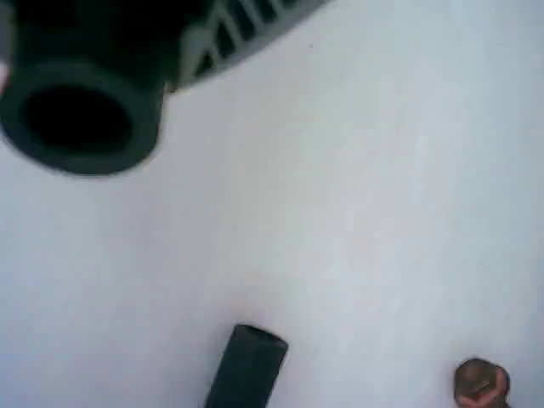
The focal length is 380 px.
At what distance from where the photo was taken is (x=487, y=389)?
206 mm

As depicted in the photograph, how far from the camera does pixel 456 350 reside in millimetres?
217

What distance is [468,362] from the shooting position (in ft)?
0.70

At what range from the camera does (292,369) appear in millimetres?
236

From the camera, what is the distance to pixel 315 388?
0.23m

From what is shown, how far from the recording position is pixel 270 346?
0.23 m

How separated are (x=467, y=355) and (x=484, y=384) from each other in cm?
1.6

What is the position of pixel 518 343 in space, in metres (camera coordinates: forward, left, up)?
(0.211, -0.130, -0.077)

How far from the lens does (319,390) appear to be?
0.757 feet

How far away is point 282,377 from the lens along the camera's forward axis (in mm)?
237

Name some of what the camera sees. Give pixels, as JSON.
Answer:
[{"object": "sleeve", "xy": [81, 115]}]

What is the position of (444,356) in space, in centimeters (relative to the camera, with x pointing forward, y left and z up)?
(21.8, -9.3, -8.6)
